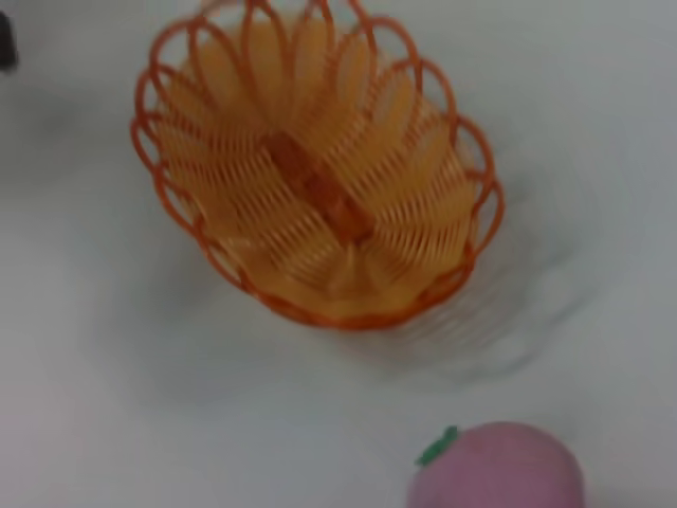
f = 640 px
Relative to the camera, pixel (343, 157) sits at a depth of 30.8 cm.
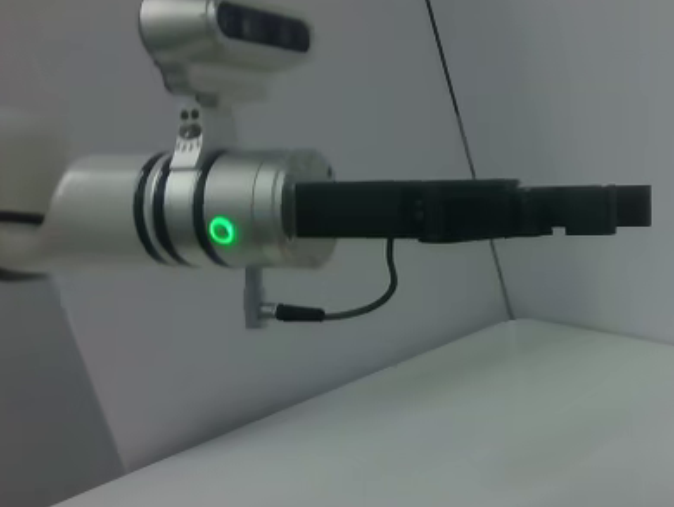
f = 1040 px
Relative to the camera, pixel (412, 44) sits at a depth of 102.3 cm.
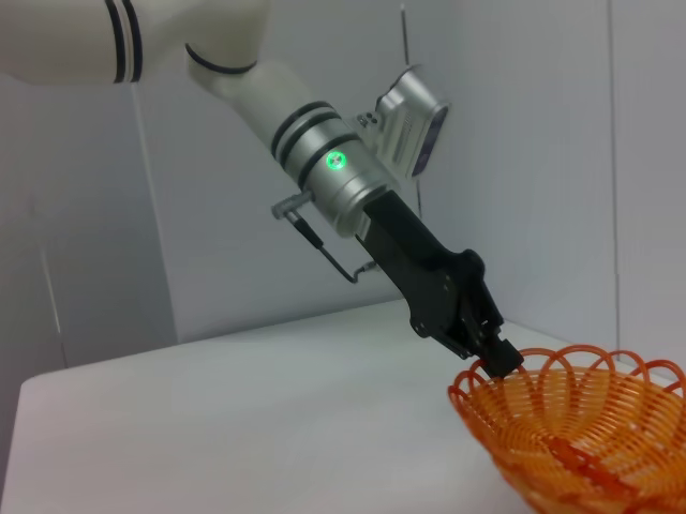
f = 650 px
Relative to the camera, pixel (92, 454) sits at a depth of 61.9 cm.
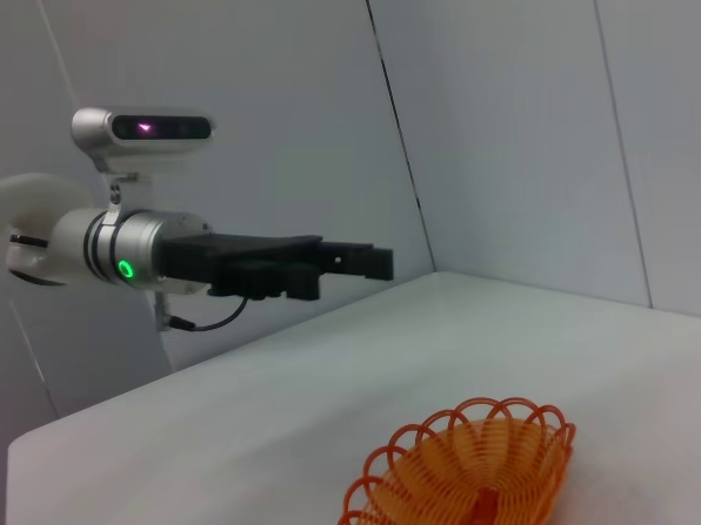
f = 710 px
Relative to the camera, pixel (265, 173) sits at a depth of 97.2 cm.
